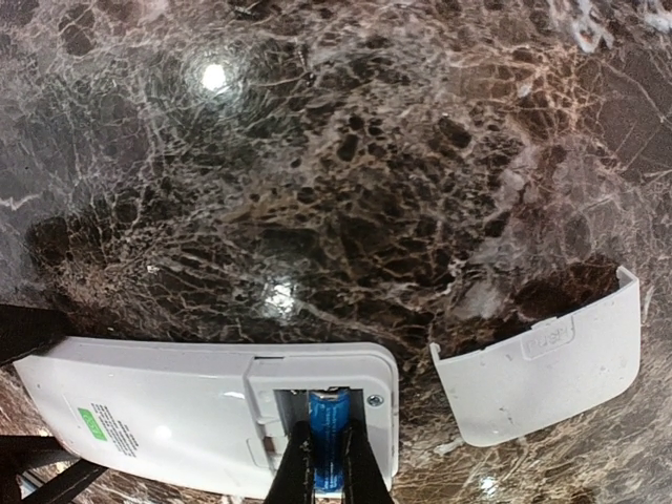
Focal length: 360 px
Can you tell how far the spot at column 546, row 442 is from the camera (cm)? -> 9.2 cm
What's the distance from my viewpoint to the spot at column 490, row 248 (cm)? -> 7.6 cm
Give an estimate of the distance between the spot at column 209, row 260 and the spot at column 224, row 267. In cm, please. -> 0.4 cm
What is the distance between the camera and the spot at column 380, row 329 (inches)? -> 3.4 in
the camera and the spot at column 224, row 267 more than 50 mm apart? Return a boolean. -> true
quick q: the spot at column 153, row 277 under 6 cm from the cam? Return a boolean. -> false
